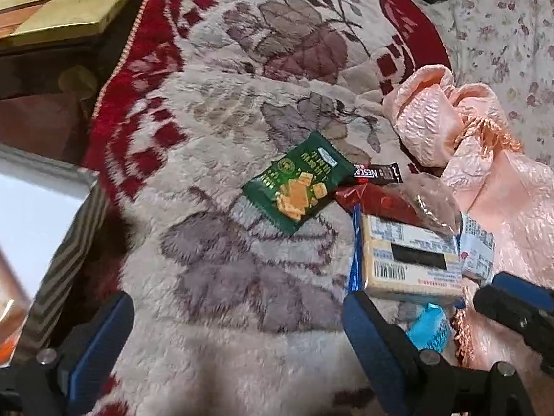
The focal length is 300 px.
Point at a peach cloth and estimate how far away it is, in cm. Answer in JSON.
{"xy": [454, 127], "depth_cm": 27.5}
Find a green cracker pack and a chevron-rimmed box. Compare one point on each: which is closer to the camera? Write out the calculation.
Green cracker pack: at (299, 183), depth ≈ 23.6 cm
Chevron-rimmed box: at (44, 207), depth ≈ 19.5 cm
Compare the depths: 19.5 < 23.6
Closer to the camera: chevron-rimmed box
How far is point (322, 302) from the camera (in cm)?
18.5
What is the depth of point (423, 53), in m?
0.365
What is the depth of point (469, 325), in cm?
21.6
